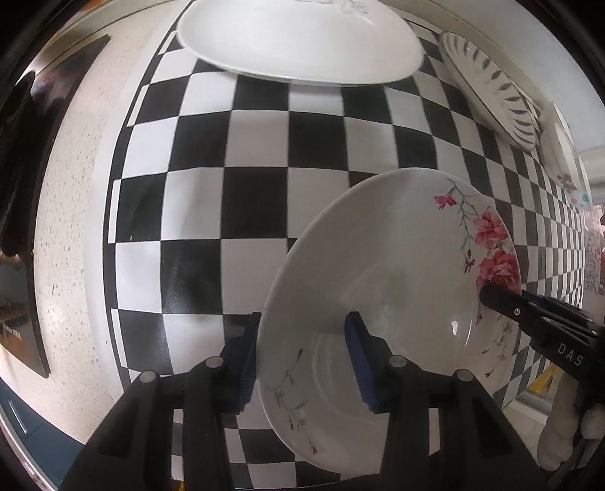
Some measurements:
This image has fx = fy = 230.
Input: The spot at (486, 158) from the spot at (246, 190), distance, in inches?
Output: 9.5
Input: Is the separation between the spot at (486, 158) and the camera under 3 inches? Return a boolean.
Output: False
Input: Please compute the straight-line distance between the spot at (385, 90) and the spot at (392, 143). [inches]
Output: 2.2
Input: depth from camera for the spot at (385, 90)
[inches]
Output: 6.0
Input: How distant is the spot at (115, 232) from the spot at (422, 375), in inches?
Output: 7.5
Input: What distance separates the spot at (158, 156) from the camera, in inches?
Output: 4.9
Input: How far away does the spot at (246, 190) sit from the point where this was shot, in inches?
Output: 5.3
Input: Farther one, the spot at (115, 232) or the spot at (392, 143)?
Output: spot at (392, 143)
